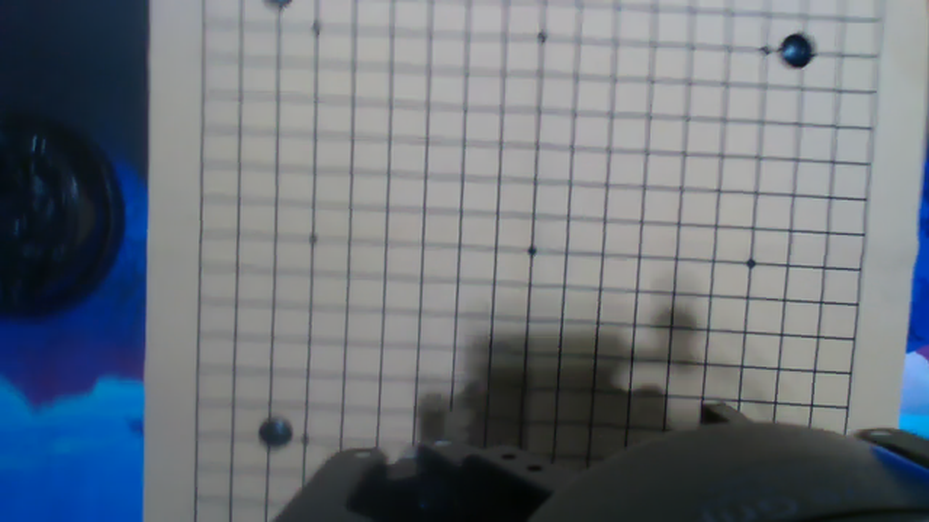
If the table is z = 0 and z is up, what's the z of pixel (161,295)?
0 mm.
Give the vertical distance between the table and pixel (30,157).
43 mm.
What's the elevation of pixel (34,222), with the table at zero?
41 mm.
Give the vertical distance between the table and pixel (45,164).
44 mm.
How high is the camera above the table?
424 mm.
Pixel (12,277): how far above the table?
44 mm.
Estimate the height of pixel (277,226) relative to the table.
0 mm.
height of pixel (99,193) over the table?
18 mm.
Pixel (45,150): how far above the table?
45 mm.
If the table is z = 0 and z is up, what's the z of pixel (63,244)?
46 mm.
